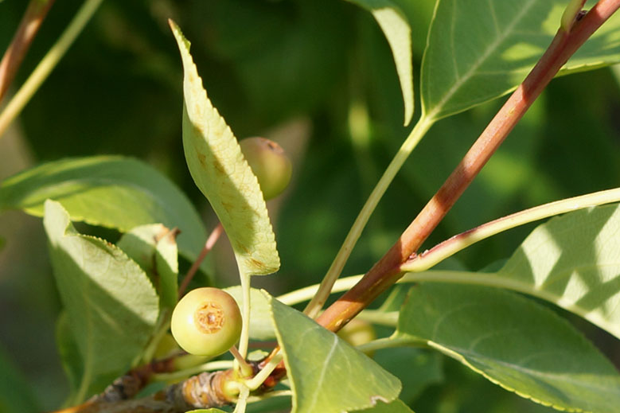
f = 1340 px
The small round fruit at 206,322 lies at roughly 20.3 cm from the camera.
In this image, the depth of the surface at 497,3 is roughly 25.0 cm.
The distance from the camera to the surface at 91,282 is 22.7 cm.
